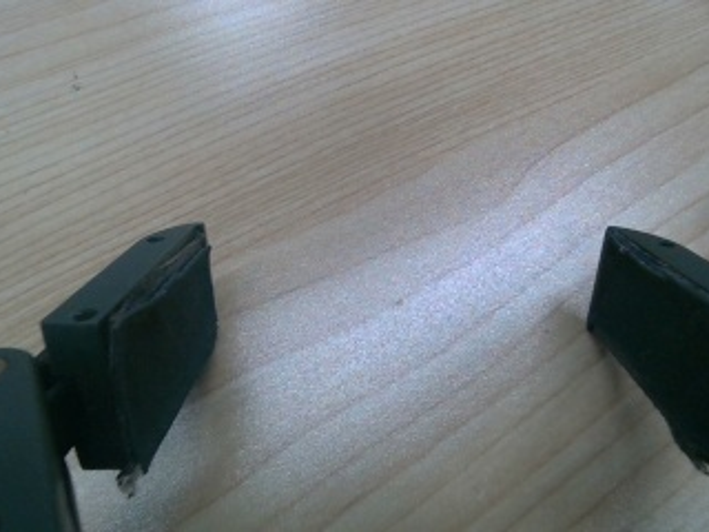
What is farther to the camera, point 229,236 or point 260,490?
point 229,236

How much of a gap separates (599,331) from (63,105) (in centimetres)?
14.3

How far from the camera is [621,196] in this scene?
0.116m

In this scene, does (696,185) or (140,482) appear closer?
(140,482)

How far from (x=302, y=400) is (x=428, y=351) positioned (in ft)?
0.091

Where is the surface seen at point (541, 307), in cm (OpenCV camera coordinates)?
(4.1, 0.9, 10.4)

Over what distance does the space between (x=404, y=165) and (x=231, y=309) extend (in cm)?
5.4

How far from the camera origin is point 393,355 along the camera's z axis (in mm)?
100

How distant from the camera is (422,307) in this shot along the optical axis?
0.343ft

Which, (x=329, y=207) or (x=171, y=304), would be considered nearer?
(x=171, y=304)

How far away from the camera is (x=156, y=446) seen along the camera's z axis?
0.071 meters

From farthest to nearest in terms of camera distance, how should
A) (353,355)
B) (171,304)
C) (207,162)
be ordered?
(207,162) → (353,355) → (171,304)

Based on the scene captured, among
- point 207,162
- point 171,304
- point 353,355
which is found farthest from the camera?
point 207,162

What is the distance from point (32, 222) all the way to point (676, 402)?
0.134 metres

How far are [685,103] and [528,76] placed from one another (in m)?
0.044

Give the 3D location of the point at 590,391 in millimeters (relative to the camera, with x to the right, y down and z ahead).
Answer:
(49, 26, 97)

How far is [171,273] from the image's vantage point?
7.6 cm

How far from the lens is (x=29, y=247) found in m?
0.111

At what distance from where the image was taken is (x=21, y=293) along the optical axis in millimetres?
106

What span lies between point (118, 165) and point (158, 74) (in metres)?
0.030

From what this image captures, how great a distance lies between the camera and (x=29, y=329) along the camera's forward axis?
0.103 m

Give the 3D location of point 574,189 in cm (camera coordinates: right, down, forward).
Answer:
(5.5, -1.9, 11.7)

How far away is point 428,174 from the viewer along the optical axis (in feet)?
0.389
